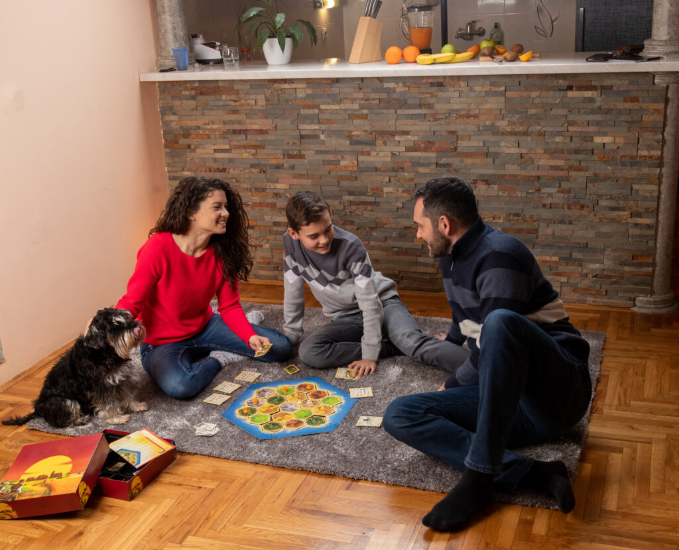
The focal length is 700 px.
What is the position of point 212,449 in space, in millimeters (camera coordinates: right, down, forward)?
(-471, 648, 2613)

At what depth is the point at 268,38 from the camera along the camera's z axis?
4172 mm

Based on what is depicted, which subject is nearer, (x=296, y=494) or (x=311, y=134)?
(x=296, y=494)

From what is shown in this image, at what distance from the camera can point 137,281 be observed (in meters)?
3.00

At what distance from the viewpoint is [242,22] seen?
4.19 metres

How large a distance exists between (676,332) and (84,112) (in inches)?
127

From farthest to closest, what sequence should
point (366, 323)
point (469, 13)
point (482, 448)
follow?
point (469, 13)
point (366, 323)
point (482, 448)

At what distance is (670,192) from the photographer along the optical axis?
3559 mm

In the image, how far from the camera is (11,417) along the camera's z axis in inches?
115

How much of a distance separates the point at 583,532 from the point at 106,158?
3062 mm

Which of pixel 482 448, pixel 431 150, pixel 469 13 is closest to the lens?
pixel 482 448

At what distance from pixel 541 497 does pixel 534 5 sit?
4.20 m

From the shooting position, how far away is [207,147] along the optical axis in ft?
14.0

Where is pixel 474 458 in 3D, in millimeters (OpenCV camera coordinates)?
(398, 540, 2076)

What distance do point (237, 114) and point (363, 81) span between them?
2.62ft

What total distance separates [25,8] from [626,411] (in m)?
3.20

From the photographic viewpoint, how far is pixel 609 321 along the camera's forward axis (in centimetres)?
364

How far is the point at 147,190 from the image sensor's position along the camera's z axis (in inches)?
169

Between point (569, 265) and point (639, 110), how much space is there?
0.86m

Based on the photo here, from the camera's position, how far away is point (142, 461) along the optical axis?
243cm

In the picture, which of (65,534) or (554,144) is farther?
(554,144)

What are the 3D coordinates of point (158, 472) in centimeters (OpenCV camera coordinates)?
(-64, 70, 249)

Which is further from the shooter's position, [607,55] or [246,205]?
[246,205]
